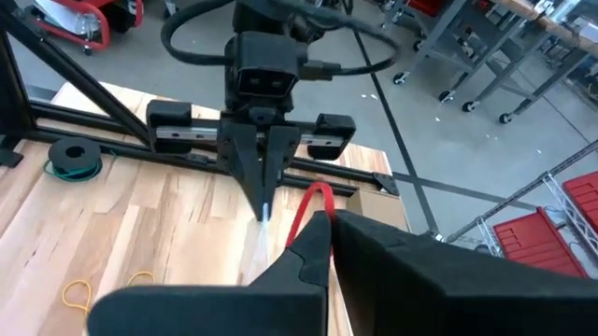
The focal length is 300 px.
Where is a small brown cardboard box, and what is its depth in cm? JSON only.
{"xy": [375, 204], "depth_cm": 63.1}
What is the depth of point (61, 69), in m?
0.404
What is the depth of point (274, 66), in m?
0.237
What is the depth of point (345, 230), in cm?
8.9
